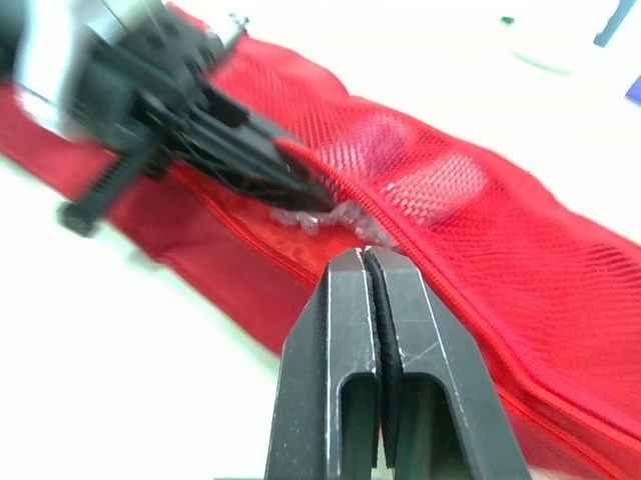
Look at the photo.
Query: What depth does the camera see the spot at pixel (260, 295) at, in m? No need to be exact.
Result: 0.15
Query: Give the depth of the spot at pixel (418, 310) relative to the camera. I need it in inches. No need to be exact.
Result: 3
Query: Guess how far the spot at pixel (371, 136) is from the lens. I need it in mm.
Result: 192
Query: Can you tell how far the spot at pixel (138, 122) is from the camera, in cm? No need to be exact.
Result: 14
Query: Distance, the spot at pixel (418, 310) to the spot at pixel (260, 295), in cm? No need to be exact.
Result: 10
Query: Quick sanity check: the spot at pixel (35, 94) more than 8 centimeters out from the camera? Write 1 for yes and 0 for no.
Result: 1
